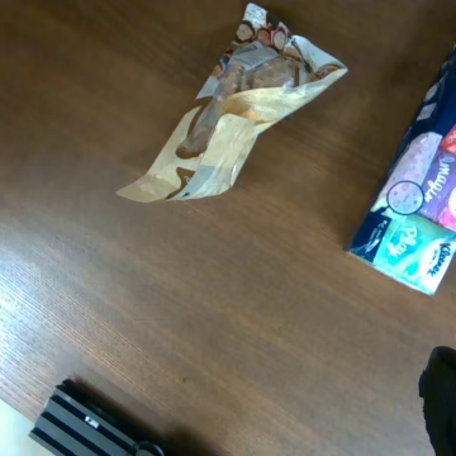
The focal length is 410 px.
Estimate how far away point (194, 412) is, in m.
0.406
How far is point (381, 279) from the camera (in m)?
0.381
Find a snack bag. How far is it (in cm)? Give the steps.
Position in the image: (272, 74)
Edges: (186, 197), (298, 36)
Size in pixels = √((298 - 186)² + (197 - 36)²) = 196 px
True size ≈ 16.5 cm
Distance = focal length · true size / size in pixels = 410 · 16.5 / 196 = 34.5 cm
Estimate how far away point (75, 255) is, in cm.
42.7
